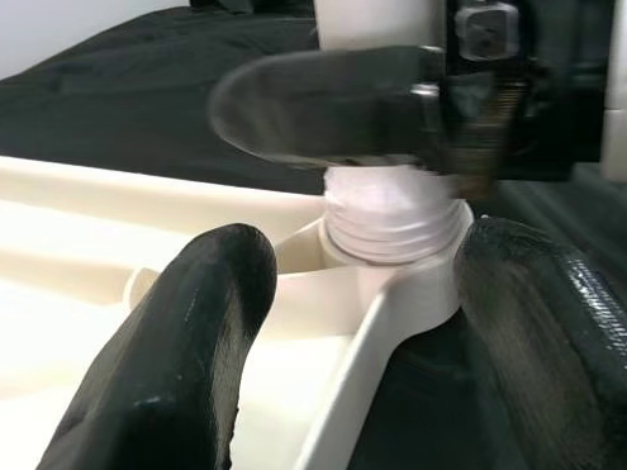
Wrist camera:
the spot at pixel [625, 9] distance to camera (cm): 9.1
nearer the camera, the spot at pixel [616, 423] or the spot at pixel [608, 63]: spot at pixel [616, 423]
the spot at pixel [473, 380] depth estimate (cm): 17.0
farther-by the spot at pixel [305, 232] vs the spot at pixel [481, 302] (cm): 8.3
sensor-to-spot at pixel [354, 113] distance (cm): 10.7
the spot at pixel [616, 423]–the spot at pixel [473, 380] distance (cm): 11.8
